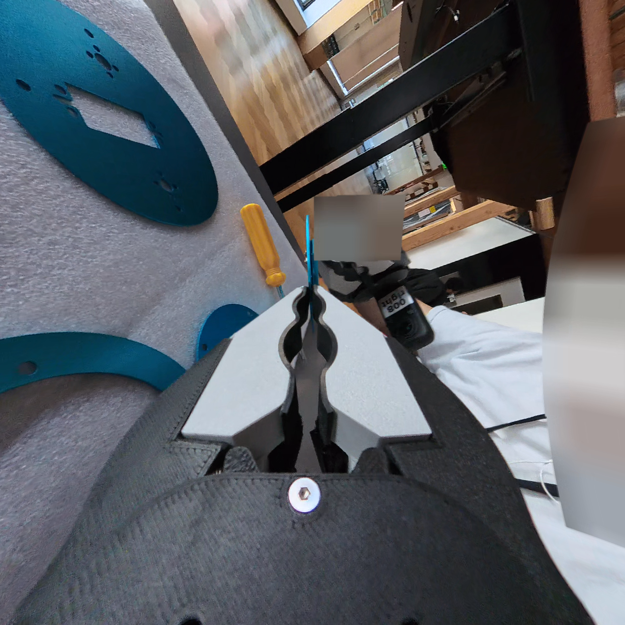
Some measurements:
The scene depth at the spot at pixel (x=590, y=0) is 374 millimeters.
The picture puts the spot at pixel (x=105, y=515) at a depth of 51 millimeters.
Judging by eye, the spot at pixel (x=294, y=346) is 105 millimeters from the camera.
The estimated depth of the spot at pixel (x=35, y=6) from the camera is 124 millimeters.
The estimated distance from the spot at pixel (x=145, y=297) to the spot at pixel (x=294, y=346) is 80 millimeters.
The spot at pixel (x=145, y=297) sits 128 millimeters from the camera.
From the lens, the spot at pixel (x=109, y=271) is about 117 millimeters away.
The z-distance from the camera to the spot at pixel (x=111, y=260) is 119 millimeters.
